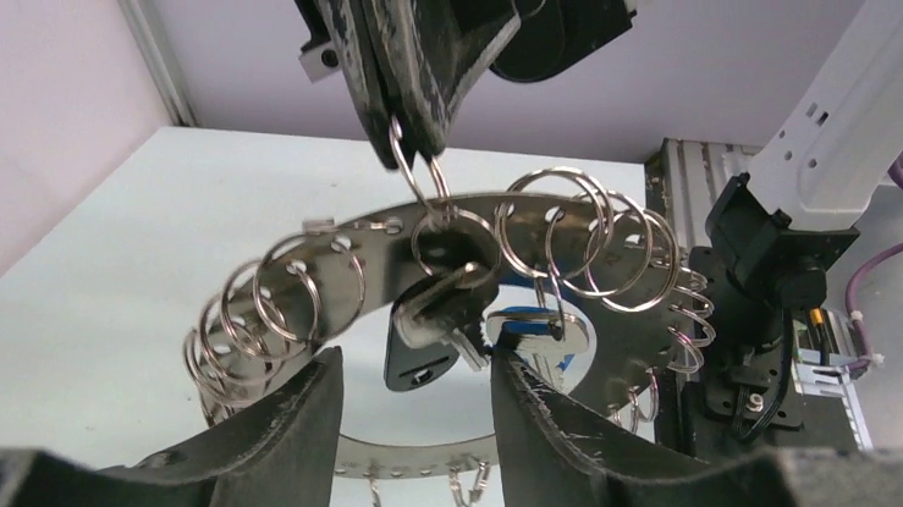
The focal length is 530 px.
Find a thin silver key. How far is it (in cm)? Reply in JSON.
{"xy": [439, 314], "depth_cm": 11.3}
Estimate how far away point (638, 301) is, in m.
0.127
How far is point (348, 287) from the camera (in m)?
0.120
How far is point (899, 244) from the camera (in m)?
0.523
